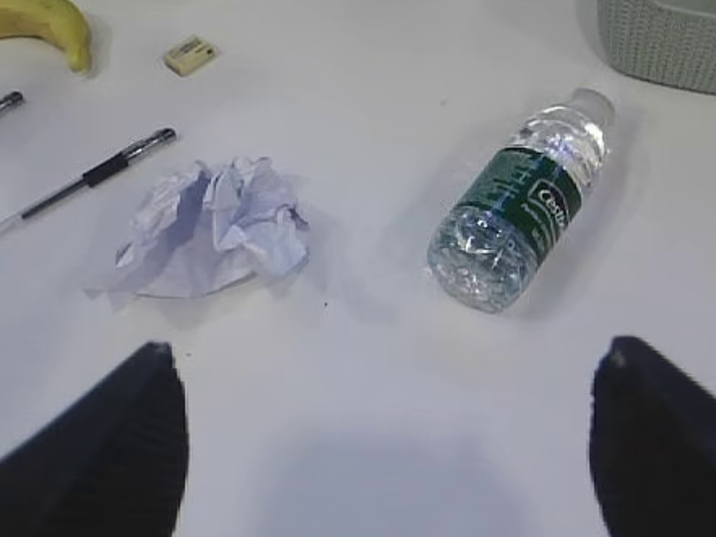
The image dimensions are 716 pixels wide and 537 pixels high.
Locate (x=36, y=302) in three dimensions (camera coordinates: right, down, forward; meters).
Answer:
(-0.197, 0.020, 0.504)

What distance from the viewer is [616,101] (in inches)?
21.58

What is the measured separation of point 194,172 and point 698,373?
0.311 m

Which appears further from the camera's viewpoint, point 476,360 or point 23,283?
point 23,283

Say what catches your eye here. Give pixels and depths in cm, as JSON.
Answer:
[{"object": "bottle", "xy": [521, 201], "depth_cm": 43.5}]

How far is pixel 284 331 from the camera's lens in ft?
1.554

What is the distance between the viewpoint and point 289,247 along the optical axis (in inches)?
18.16

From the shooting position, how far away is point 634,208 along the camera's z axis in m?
0.496

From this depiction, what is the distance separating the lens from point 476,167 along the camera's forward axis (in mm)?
527

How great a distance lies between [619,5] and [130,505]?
494 mm

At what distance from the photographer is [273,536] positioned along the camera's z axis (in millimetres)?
413

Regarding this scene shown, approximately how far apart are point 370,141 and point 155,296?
178 mm

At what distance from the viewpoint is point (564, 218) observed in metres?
0.452

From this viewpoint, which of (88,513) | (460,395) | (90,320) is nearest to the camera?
(88,513)

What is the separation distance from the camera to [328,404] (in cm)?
44.6

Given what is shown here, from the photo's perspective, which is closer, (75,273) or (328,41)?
(75,273)

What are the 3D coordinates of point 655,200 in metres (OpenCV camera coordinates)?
(0.188, -0.043, 0.497)

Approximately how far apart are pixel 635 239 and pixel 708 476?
1.388 ft
